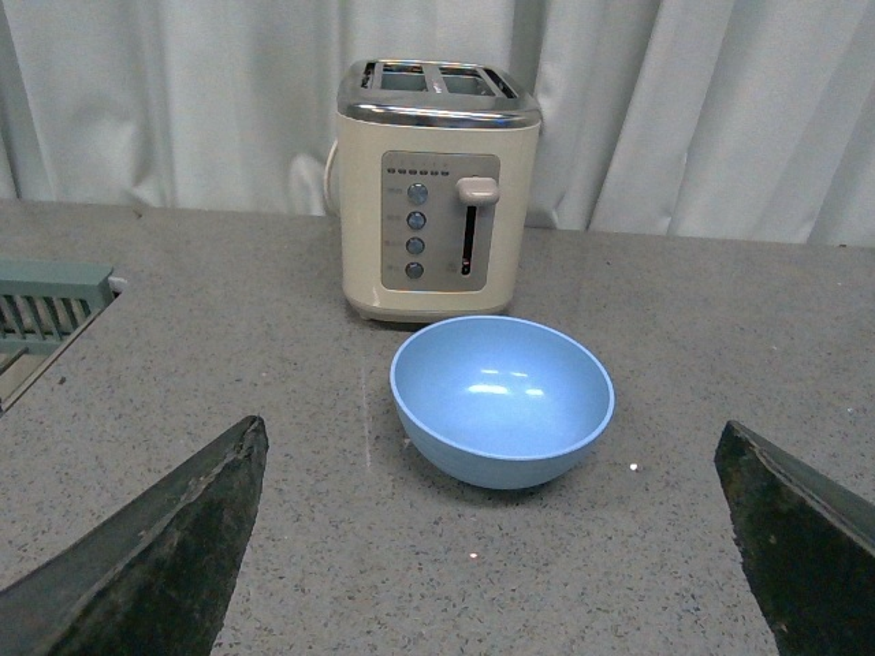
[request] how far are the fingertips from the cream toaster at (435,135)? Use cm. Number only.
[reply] 32.5
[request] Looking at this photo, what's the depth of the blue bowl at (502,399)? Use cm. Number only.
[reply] 39.7
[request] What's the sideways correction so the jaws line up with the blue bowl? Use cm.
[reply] right by 3.7
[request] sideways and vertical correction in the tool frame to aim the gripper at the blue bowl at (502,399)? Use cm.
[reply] right by 3.7; down by 17.1
